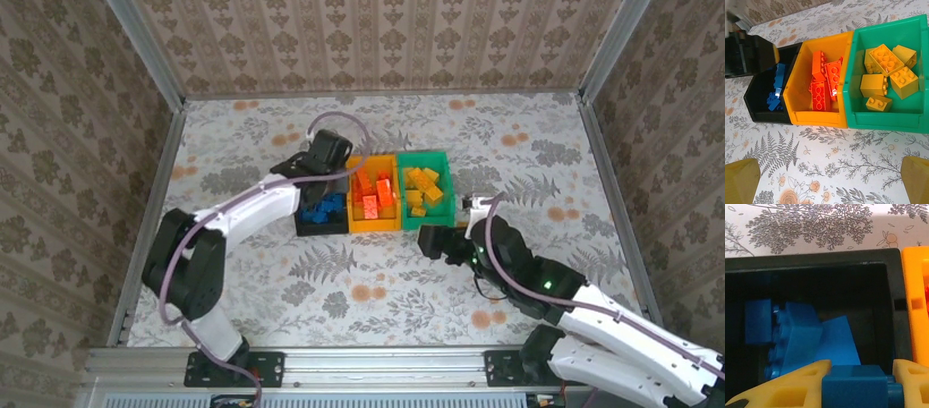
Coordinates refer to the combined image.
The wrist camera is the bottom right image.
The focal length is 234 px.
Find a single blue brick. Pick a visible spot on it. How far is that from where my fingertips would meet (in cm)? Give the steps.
Where the fingertips would meet: at (862, 371), depth ~ 9.4 cm
Single blue brick: at (855, 386), depth ~ 6.6 cm
Ahead = object depth - fingertip depth = 6.6 - 9.4 = -2.8 cm
Right of the fingertips ~ -0.3 cm
Down from the fingertips ~ -0.6 cm
Distance = sqrt(ahead**2 + right**2 + down**2) = sqrt((-2.8)**2 + (-0.3)**2 + (-0.6)**2) = 2.9 cm
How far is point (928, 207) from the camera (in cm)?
23.8
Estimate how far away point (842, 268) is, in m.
0.14
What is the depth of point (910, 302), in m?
0.13
